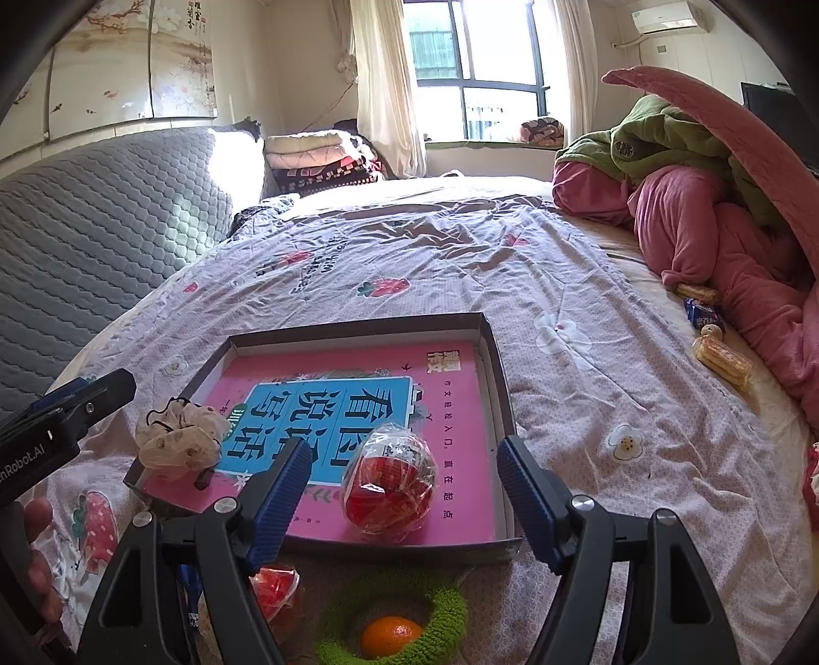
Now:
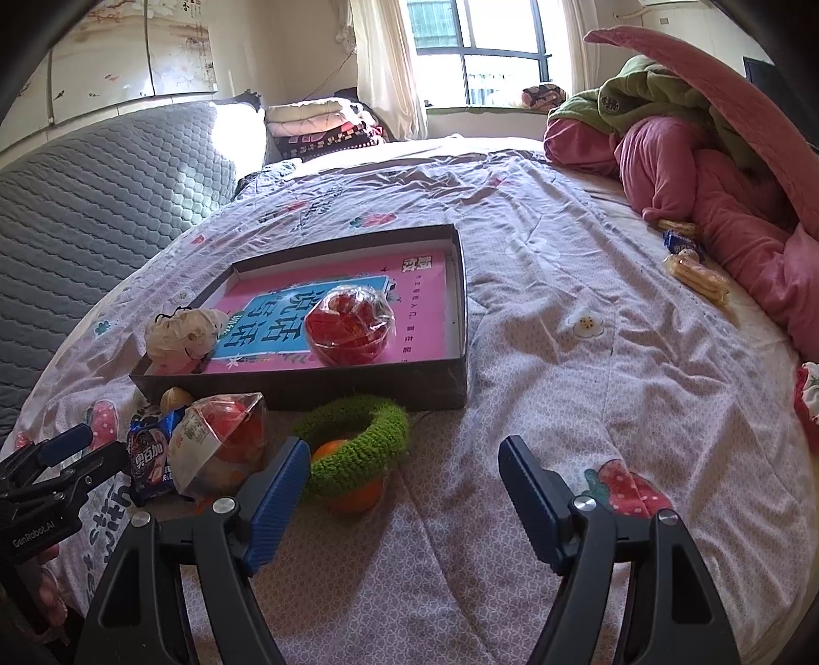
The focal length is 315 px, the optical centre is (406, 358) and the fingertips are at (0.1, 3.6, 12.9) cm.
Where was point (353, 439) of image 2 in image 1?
[417, 638]
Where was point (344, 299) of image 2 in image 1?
[387, 468]
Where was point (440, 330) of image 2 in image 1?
[483, 469]
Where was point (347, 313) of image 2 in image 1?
[394, 491]
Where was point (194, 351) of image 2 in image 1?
[194, 464]
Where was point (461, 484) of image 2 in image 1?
[514, 649]
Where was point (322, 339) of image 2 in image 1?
[364, 520]
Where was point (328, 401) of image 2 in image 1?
[370, 567]
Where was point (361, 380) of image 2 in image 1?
[408, 553]
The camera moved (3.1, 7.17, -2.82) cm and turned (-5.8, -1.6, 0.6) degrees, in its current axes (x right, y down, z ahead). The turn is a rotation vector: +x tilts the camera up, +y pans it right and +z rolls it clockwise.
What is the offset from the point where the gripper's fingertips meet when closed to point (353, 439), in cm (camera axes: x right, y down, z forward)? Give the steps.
Match in image 1: (417, 638)
Lens distortion: too large to triangulate
Depth: about 13.3 cm
Right of the camera = (x - centre x) * depth / focal length = (353 - 406) * 13.3 / 315 = -2.2 cm
Down from the camera = (y - centre y) * depth / focal length = (439 - 358) * 13.3 / 315 = 3.4 cm
From the fingertips = (right, down, depth) - fingertips = (-2.2, 3.4, 13.3) - (0.1, 3.6, 12.9) = (-2.3, -0.2, 0.4) cm
Between the fingers? maybe
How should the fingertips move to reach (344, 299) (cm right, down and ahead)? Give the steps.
Match in image 1: (387, 468)
Lens distortion: small
With the camera's turn undone = (387, 468) rotated by (5.8, 1.6, -0.6) degrees = (397, 433)
Disparity in y = 433 - 299 = 134 px
Pixels from centre = 433 - 358 = 75 px
Depth = (focal length * move down - pixels from centre * move ahead) / disparity = (315 * 7.17 - 75 * (-2.82)) / 134 = (2258.55 - (-211.5)) / 134 = 2470.05 / 134 = 18.4 cm
Right of the camera = (x - centre x) * depth / focal length = (344 - 406) * 18.4 / 315 = -3.6 cm
Down from the camera = (y - centre y) * depth / focal length = (299 - 358) * 18.4 / 315 = -3.4 cm
From the fingertips = (right, down, depth) - fingertips = (-3.6, -3.4, 18.4) - (0.1, 3.6, 12.9) = (-3.7, -7.0, 5.5) cm
Between the fingers? no
